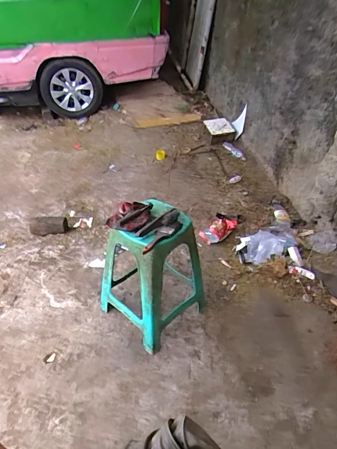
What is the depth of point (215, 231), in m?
1.919
